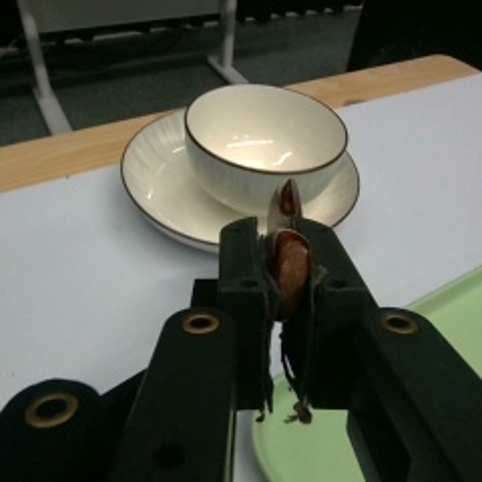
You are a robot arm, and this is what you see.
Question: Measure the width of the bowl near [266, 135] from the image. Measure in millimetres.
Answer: about 106 mm

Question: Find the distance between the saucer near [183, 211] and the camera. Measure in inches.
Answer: about 13.0 in

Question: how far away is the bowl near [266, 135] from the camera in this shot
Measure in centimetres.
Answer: about 34.4 cm

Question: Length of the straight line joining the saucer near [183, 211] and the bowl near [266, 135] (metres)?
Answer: about 0.089 m

